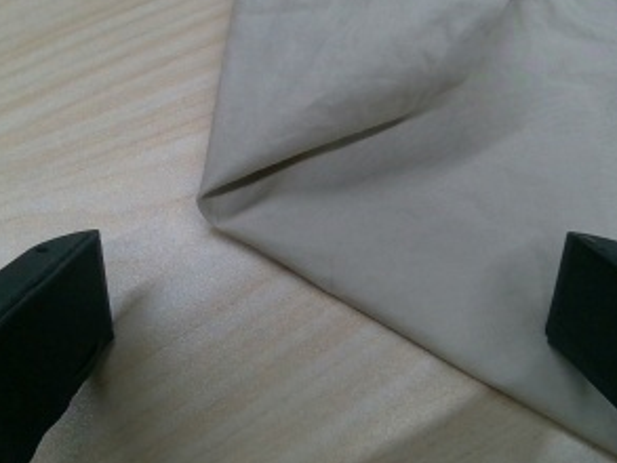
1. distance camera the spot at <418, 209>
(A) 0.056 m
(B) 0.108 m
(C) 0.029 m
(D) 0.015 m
B
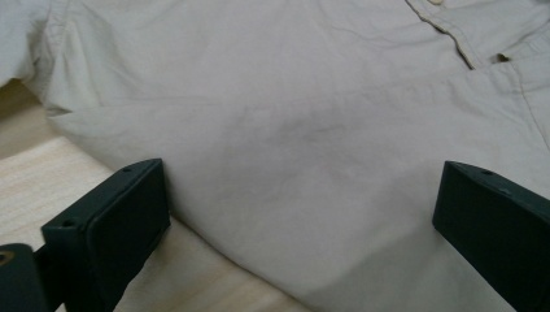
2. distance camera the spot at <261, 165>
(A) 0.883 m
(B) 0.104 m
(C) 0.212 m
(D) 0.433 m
B
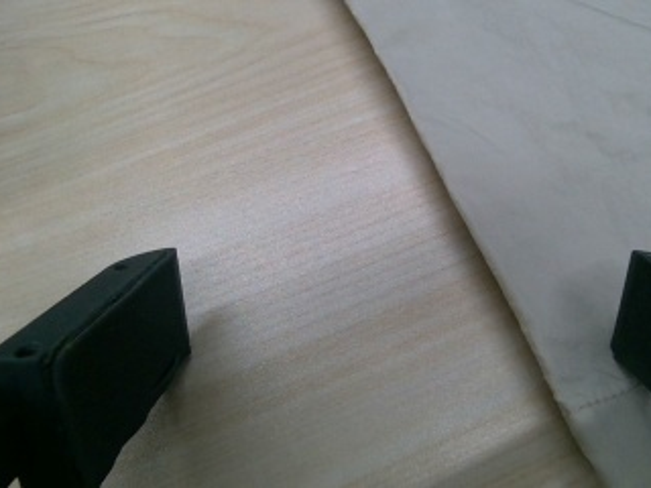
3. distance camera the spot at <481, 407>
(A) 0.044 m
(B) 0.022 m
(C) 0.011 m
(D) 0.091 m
D
